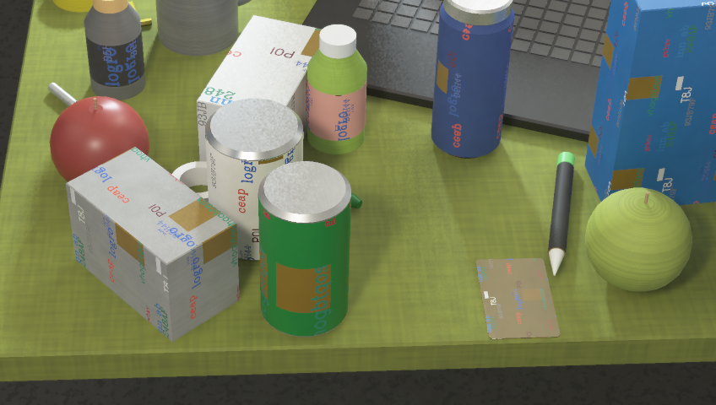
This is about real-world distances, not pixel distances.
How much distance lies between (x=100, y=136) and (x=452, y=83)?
0.941 ft

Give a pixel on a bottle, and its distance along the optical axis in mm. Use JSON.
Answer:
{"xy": [336, 93], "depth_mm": 1256}

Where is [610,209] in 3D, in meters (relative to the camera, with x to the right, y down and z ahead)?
(0.191, 0.005, 1.151)

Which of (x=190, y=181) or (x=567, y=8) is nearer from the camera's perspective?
(x=190, y=181)

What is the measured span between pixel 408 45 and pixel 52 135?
1.155ft

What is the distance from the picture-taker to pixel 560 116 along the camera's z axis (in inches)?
52.25

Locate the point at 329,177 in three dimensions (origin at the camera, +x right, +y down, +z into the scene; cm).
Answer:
(-2.0, -1.8, 108.7)

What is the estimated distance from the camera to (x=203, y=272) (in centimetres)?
111.2

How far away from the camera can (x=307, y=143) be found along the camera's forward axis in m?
1.310

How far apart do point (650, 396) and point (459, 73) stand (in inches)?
39.92

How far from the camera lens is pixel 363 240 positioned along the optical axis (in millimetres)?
1219

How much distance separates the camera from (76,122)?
1210 mm

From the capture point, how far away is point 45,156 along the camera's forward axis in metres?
1.287

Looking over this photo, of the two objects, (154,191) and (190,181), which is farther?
(190,181)

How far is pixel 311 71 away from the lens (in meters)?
1.260

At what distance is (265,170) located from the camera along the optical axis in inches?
44.59

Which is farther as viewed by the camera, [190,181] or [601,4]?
[601,4]

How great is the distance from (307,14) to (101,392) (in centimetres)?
83.8
